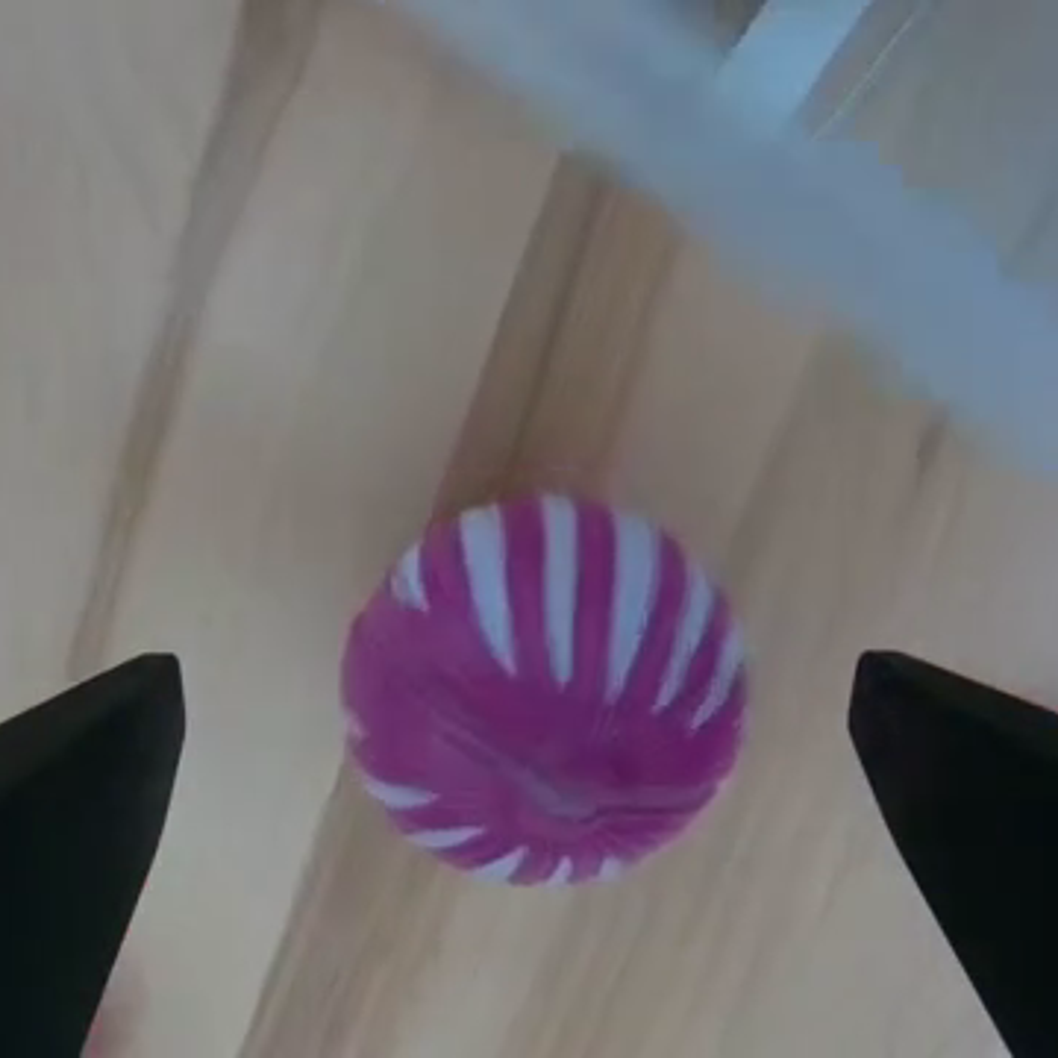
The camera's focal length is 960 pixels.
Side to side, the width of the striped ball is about 55 mm.
